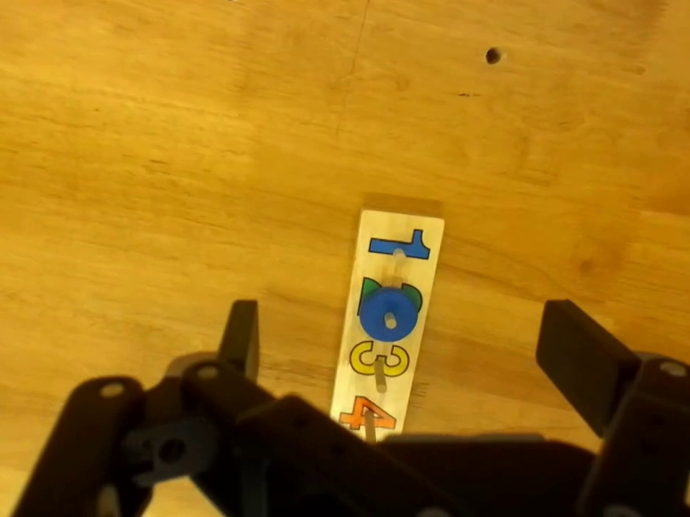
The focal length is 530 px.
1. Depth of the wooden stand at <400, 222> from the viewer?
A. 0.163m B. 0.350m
B.
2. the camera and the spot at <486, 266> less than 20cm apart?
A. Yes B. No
B.
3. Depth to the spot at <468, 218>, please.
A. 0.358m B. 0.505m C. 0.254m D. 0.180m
A.
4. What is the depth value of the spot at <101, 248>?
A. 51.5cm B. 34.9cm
B.
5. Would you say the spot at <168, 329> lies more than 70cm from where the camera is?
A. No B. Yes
A.
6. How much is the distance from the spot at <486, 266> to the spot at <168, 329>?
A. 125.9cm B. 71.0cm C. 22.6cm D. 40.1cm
C.
